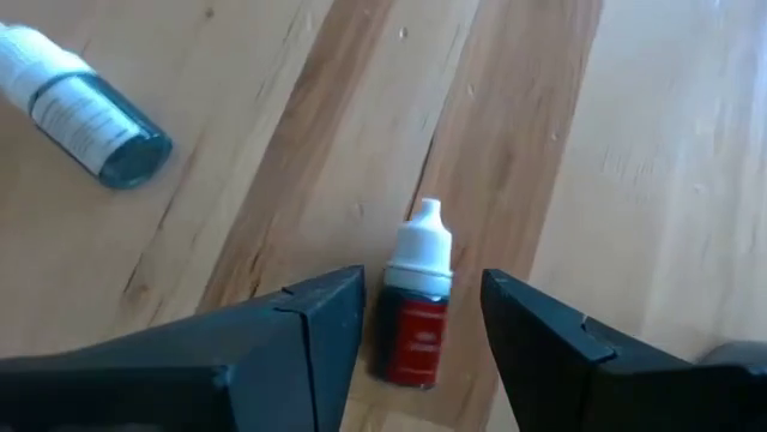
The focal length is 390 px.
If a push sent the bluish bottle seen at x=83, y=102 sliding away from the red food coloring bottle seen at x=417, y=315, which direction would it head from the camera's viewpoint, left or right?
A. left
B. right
A

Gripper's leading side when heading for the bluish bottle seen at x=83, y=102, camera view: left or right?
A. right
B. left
B

